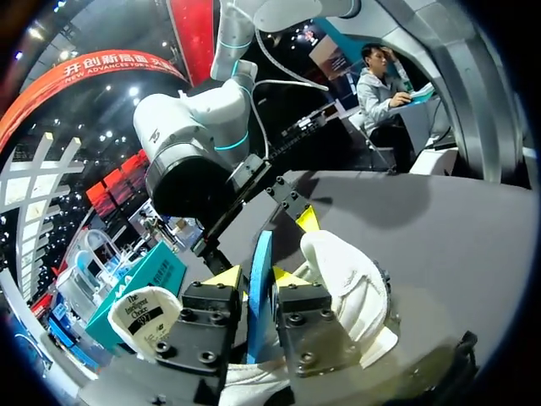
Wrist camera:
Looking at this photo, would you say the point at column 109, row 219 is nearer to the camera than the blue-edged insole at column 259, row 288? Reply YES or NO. NO
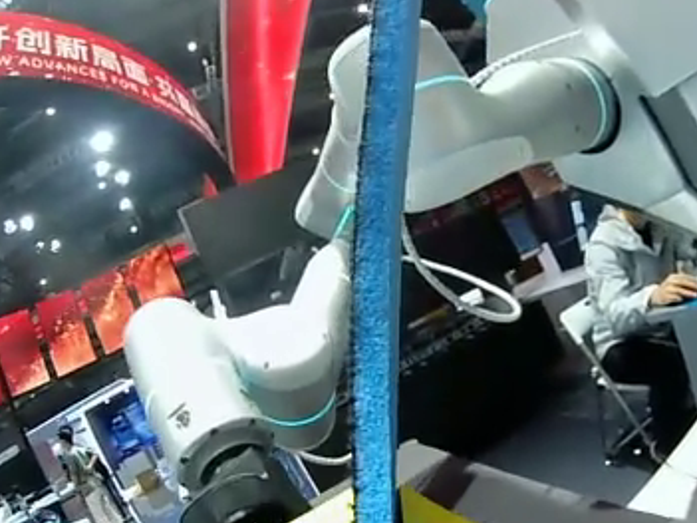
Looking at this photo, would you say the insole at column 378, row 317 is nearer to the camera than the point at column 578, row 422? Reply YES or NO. YES
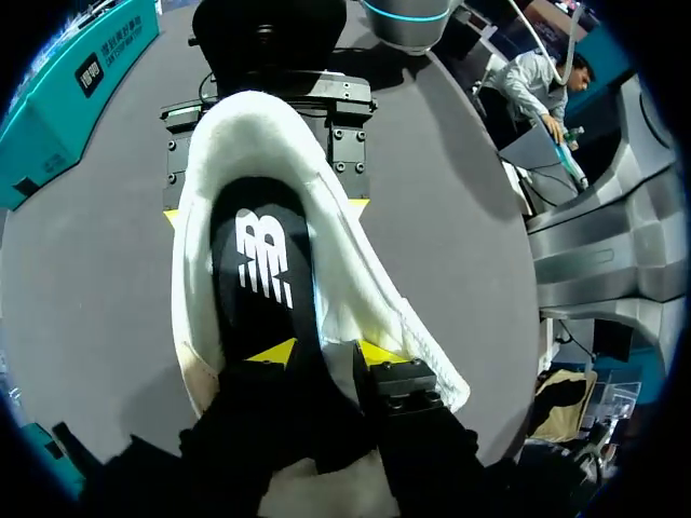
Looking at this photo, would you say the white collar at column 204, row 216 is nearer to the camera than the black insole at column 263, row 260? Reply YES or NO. YES
